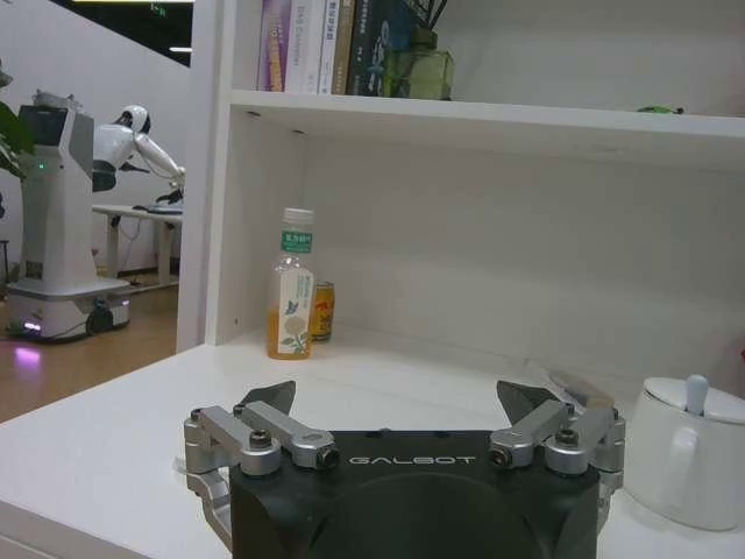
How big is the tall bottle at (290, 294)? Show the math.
Physical size: about 20.2 cm
Edge pixels: (288, 359), (295, 209)
Size in pixels = sqrt((295 - 288)^2 + (359 - 209)^2) = 150 px
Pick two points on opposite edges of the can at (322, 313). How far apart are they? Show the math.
Physical size: about 9.3 cm
Edge pixels: (320, 341), (326, 282)
Size in pixels = sqrt((326 - 320)^2 + (341 - 282)^2) = 59 px
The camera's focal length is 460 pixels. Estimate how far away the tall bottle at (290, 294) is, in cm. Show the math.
Depth = focal length * physical size / size in pixels = 460 * 20.2 / 150 = 61.9 cm
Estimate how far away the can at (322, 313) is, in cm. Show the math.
Depth = focal length * physical size / size in pixels = 460 * 9.3 / 59 = 72.5 cm
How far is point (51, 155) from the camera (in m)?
2.406
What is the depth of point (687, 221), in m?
0.665
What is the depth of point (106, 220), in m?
3.796
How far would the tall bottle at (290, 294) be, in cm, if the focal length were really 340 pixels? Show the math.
Depth = focal length * physical size / size in pixels = 340 * 20.2 / 150 = 45.8 cm
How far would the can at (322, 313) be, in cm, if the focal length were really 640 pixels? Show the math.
Depth = focal length * physical size / size in pixels = 640 * 9.3 / 59 = 100.9 cm
